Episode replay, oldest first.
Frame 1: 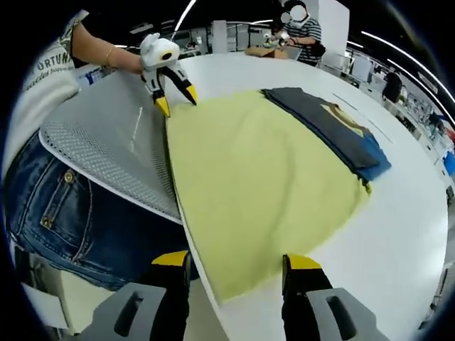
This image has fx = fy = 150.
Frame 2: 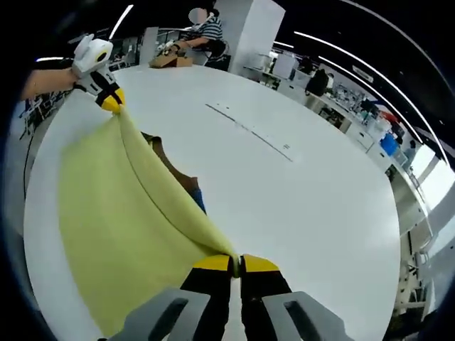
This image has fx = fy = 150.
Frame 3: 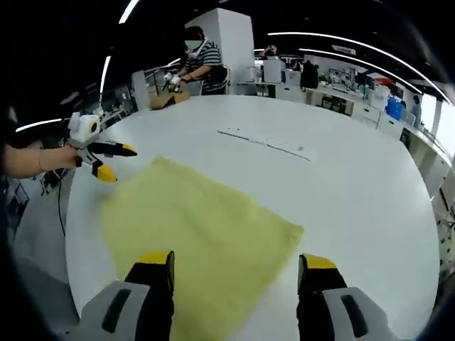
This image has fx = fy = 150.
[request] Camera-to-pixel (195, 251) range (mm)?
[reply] roughly 176 millimetres
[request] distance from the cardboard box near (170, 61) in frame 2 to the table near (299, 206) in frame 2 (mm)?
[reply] roughly 1304 millimetres
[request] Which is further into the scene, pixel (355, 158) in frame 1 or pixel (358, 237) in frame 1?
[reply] pixel (355, 158) in frame 1
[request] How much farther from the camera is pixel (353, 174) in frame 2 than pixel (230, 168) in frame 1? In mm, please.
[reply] 157 millimetres
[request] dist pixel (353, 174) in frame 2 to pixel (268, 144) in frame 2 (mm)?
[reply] roughly 283 millimetres
